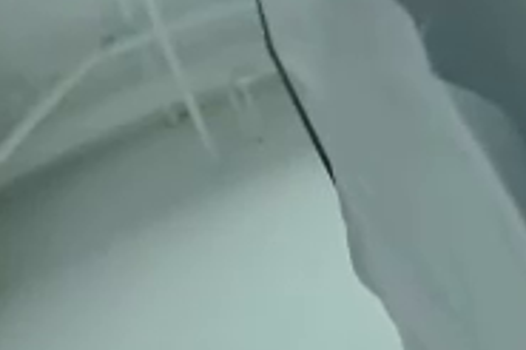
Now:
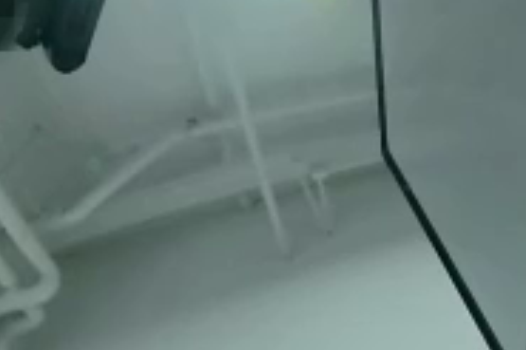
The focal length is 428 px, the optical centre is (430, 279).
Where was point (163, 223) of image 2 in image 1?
[92, 150]
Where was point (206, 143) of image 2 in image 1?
[125, 60]
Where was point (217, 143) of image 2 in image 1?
[136, 59]
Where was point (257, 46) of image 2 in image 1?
out of view
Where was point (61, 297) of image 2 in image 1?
[0, 239]
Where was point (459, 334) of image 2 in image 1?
hidden
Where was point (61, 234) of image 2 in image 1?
out of view
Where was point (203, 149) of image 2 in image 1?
[122, 68]
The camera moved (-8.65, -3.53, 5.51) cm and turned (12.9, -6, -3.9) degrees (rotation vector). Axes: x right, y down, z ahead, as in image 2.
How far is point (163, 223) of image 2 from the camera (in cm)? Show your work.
Match in image 1: (92, 150)
Lens distortion: too large to triangulate
Estimated depth ≈ 229.4 cm
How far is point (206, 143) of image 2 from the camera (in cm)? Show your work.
Match in image 1: (125, 60)
Lens distortion: too large to triangulate
Estimated depth ≈ 206.7 cm
